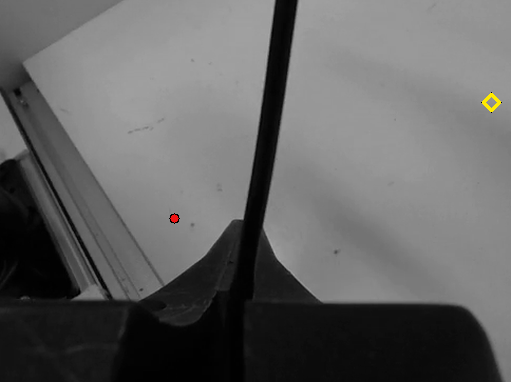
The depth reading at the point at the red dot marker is 13.8 inches.
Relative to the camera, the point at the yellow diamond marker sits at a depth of 13.3 inches.
